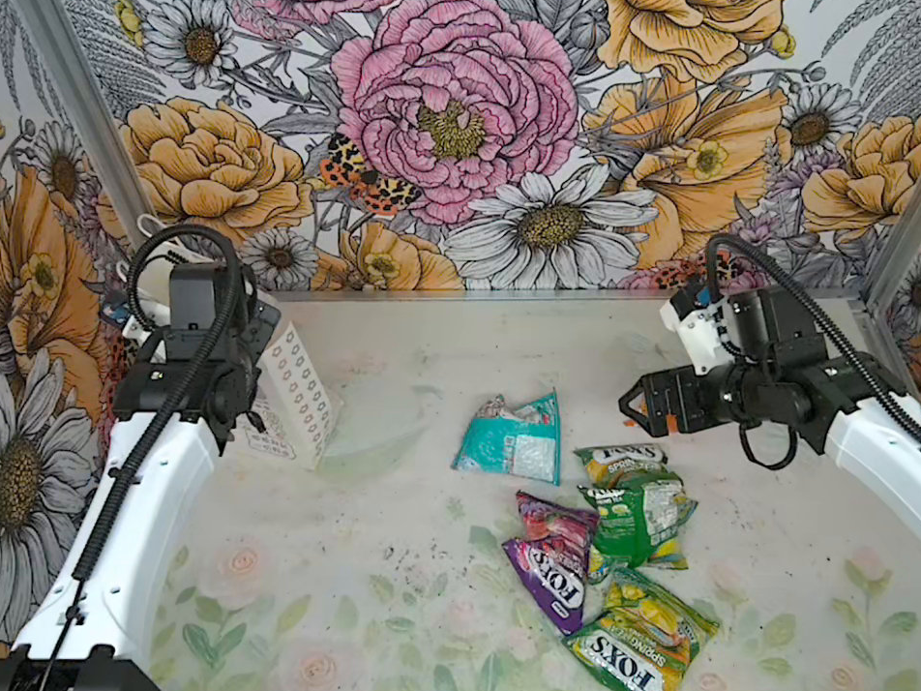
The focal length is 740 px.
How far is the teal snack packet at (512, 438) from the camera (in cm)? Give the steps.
Endpoints: (460, 438), (563, 438)
Real size ≈ 14.4 cm
Size in the image = 563 - 460 = 103 px
Depth = focal length · real size / size in the image = 740 · 14.4 / 103 = 103.5 cm
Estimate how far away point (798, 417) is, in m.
0.594
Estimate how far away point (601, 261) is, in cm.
123.3
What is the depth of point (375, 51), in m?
0.955
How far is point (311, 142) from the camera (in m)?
1.054
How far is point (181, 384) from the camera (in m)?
0.551
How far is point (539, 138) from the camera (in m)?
1.051
